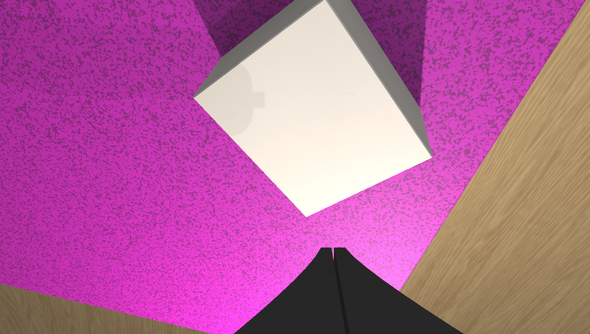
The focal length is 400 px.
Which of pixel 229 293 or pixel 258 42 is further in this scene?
pixel 229 293

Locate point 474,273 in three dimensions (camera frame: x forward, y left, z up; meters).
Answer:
(1.641, -0.736, -0.434)

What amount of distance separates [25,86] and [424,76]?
344 mm

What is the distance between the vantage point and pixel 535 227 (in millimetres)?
1462

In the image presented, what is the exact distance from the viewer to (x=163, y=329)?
2.204m

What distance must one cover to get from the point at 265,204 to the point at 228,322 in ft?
0.752

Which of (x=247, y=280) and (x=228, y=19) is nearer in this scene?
(x=228, y=19)

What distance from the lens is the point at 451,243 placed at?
61.33 inches

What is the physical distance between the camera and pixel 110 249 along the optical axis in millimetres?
482

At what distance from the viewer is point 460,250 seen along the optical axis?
1.577 meters

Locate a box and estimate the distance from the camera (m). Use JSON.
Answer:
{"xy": [316, 104], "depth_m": 0.255}

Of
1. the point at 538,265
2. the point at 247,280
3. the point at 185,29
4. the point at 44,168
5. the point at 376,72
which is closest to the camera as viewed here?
the point at 376,72

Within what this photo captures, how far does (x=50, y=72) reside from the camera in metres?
0.346

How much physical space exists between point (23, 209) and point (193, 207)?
0.206 m

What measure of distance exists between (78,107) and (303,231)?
24.6cm

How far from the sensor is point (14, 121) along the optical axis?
1.258 feet

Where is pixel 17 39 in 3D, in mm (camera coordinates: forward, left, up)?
(332, 230, 106)

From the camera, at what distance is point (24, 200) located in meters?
0.448
